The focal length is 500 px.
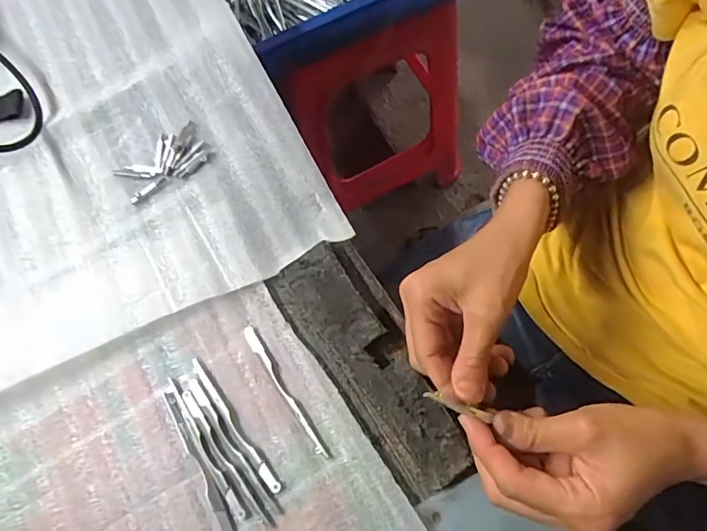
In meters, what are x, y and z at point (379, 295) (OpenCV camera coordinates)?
(0.019, 0.022, 0.362)

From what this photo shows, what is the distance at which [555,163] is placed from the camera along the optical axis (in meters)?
0.323

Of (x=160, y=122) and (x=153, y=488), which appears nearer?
(x=153, y=488)

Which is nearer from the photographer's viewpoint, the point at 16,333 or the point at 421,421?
the point at 421,421

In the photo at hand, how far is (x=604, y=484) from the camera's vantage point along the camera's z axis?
9.95 inches

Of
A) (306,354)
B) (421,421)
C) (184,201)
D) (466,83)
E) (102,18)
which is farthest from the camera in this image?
(466,83)

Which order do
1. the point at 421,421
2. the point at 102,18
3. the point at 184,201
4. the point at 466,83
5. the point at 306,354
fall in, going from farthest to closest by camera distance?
the point at 466,83
the point at 102,18
the point at 184,201
the point at 306,354
the point at 421,421

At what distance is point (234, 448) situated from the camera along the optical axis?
0.337 meters

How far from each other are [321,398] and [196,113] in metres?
0.250

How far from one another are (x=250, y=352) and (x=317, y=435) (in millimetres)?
74

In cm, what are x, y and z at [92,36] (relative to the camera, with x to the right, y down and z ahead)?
(-22.6, -19.8, 44.6)

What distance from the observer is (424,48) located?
27.34 inches

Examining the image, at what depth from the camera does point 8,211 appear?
1.322 ft

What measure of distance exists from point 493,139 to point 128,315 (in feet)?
0.956

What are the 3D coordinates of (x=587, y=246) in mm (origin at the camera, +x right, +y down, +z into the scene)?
(196, -16, 411)

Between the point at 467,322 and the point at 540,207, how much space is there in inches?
3.38

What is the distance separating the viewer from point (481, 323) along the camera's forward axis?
284mm

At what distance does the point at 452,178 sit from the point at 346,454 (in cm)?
81.6

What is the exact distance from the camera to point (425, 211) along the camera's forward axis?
39.69 inches

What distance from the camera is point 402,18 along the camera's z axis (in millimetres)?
615

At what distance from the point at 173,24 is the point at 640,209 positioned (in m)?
0.414

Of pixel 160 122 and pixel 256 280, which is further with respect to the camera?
pixel 160 122

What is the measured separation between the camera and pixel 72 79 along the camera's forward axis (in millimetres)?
437
